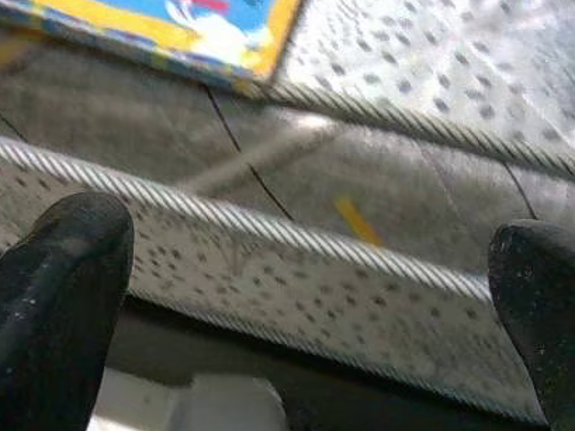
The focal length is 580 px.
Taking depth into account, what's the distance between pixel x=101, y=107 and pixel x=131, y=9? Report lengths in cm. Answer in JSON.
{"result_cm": 4.8}
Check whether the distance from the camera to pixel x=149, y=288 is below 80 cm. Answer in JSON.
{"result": true}
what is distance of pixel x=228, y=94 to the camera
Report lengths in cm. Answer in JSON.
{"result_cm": 25.5}
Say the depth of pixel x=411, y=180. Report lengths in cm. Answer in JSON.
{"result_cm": 26.1}
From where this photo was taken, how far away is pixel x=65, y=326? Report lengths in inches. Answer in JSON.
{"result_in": 2.7}
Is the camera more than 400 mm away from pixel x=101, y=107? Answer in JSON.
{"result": false}
